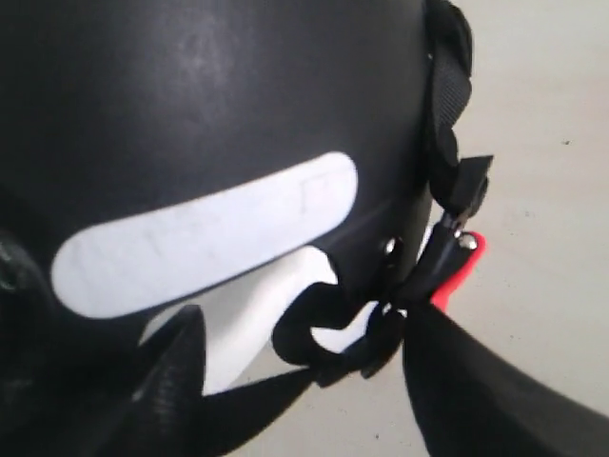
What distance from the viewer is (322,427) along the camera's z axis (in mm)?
392

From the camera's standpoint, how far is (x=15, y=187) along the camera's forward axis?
0.072m

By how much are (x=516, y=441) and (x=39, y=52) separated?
0.087m

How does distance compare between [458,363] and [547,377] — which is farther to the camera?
[547,377]

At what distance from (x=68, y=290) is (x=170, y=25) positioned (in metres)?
0.048

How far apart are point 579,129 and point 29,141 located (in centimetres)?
40.7

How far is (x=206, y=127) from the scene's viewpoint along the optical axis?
84mm

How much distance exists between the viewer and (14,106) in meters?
0.070

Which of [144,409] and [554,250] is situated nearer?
[144,409]

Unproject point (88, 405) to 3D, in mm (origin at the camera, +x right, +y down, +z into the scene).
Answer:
(-33, 31, 74)

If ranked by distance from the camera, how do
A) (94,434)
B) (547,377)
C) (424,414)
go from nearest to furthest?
(94,434), (424,414), (547,377)

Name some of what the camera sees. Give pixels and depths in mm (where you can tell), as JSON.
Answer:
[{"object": "red buckle", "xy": [461, 271]}, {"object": "black helmet", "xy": [190, 95], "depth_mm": 82}, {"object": "black strap", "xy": [301, 327]}]

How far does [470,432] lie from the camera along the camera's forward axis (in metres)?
0.082

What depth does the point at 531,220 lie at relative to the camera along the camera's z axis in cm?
37.3

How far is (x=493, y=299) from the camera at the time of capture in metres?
0.367

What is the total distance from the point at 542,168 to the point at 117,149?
37.8 centimetres

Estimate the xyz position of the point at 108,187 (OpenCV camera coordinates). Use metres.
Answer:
(-0.032, -0.003, 0.078)

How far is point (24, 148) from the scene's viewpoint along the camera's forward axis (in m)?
0.072
